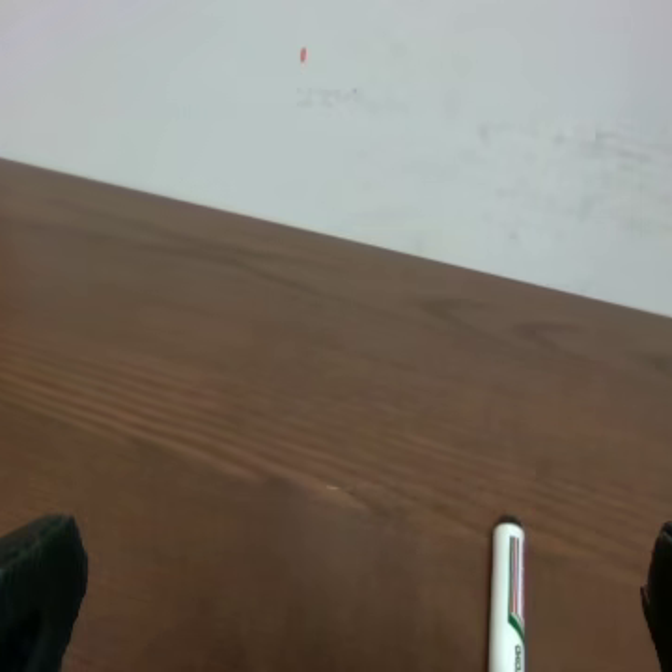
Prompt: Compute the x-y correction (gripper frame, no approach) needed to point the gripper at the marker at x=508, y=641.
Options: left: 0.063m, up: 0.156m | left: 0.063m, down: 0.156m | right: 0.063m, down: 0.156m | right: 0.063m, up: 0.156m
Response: right: 0.063m, down: 0.156m

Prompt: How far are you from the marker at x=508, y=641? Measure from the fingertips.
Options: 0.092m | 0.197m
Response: 0.197m

